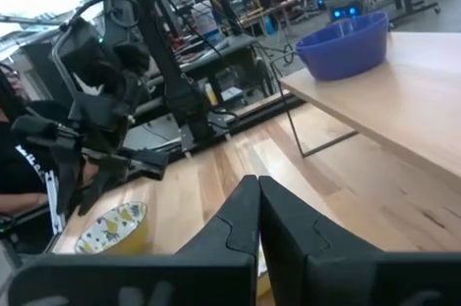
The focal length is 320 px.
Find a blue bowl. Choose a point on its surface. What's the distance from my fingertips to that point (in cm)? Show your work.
Where the fingertips would meet: at (256, 185), depth ≈ 10.9 cm
Blue bowl: at (341, 50), depth ≈ 36.9 cm
Forward = object depth − fingertip depth = 36.9 − 10.9 = 26.0 cm
Right of the fingertips ≈ 12.4 cm
Down from the fingertips ≈ -11.2 cm
Total distance = √(forward² + right² + down²) = √(26.0² + 12.4² + (-11.2)²) = 30.9 cm
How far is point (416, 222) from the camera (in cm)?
34.3
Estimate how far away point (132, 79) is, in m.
0.439
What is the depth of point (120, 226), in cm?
53.8
